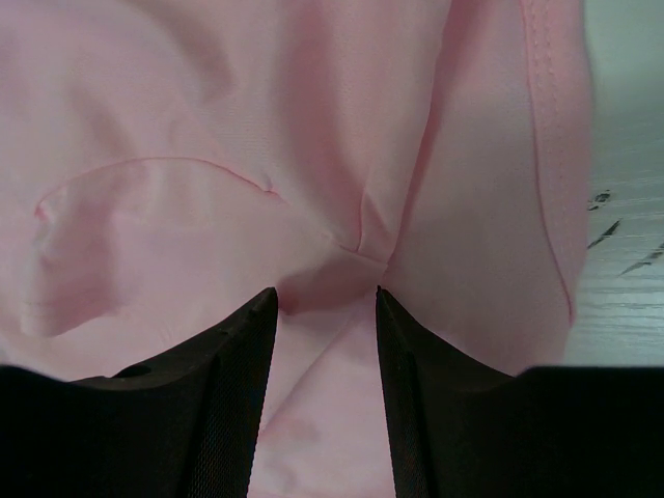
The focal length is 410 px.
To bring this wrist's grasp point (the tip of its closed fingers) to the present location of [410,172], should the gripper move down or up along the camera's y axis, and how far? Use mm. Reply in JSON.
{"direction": "up", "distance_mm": 43}

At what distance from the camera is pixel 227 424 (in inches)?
3.37

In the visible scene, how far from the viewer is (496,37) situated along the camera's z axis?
110 mm

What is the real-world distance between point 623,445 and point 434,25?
0.113m

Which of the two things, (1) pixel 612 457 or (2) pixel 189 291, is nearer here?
(1) pixel 612 457

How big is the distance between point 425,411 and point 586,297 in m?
0.090

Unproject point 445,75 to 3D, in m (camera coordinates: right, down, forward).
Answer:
(0.030, -0.050, 0.118)

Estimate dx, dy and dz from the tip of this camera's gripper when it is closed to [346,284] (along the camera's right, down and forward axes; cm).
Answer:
(0.8, -0.5, 0.3)

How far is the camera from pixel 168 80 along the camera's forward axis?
152 mm

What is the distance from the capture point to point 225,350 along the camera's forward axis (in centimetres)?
9.0

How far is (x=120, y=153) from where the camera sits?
175 mm

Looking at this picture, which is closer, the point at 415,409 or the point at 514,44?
the point at 415,409

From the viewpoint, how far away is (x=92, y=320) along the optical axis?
0.217 meters

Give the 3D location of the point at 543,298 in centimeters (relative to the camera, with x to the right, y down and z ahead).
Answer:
(6.5, 1.7, 13.0)

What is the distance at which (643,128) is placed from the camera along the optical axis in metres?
0.105

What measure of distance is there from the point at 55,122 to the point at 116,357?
0.419 ft

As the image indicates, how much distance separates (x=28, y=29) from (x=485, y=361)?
231mm

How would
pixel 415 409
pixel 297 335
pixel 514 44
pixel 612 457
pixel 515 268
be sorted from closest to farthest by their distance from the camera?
pixel 612 457
pixel 415 409
pixel 514 44
pixel 515 268
pixel 297 335

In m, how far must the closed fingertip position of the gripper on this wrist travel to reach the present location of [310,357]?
0.037

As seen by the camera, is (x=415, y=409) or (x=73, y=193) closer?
(x=415, y=409)

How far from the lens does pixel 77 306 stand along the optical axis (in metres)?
0.198

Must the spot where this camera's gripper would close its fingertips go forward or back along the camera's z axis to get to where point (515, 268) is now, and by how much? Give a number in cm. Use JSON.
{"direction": "back", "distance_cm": 1.9}

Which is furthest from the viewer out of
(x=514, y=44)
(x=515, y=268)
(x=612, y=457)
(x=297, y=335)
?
(x=297, y=335)

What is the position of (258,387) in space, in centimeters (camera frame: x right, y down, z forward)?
(-2.3, 4.0, 11.5)

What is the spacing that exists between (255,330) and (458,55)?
96mm

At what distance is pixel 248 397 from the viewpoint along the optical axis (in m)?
0.103

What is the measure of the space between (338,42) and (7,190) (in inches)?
7.94
